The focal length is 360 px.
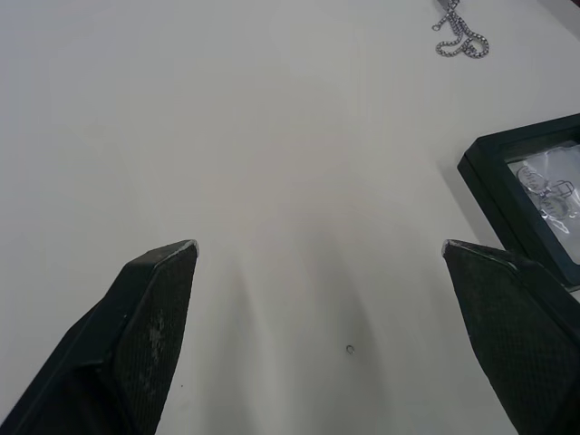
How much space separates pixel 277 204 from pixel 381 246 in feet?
0.161

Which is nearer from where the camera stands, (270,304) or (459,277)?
(459,277)

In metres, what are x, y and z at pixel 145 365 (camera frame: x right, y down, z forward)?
(-0.027, 0.028, 0.065)

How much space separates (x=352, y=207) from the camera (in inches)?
6.31

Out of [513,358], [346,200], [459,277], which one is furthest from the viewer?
[346,200]

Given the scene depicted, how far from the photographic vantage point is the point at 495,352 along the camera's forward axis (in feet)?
0.250

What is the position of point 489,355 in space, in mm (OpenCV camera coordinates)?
(44, 31, 78)

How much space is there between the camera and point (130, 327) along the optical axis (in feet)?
0.197

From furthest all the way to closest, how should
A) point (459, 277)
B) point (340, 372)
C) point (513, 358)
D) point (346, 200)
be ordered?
point (346, 200)
point (340, 372)
point (459, 277)
point (513, 358)

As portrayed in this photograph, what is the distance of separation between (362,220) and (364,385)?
6.6 cm

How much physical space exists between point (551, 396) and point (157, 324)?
0.072 m

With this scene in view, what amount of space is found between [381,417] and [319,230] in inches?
2.89

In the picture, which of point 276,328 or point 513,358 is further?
point 276,328

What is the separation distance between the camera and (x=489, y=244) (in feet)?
0.492

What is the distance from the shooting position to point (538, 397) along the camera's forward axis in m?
0.063

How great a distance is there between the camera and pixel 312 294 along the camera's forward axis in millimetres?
142

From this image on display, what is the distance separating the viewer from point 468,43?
0.696ft

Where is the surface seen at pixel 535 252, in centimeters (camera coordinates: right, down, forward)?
(9.3, 1.4, 13.5)

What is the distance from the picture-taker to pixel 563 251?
13.1 cm

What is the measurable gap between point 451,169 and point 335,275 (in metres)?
0.078

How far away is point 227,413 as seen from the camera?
0.404 ft

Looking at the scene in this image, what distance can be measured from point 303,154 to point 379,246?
5.9cm

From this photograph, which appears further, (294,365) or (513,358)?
(294,365)
